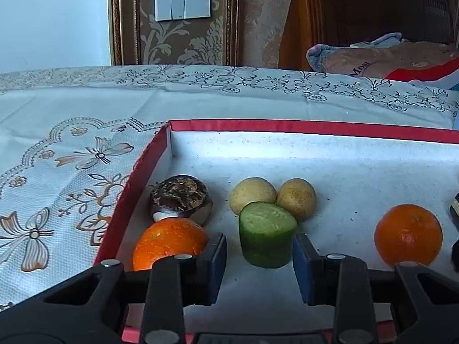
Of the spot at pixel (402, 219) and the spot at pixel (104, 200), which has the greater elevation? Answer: The spot at pixel (402, 219).
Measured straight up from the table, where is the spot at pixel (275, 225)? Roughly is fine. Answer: 3cm.
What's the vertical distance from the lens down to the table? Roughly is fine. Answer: 15cm.
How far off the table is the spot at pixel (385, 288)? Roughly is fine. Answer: 7cm.
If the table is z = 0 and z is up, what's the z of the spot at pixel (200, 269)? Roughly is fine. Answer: 7cm.
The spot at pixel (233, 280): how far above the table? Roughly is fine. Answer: 0cm.
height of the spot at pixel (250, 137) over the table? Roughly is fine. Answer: 2cm.
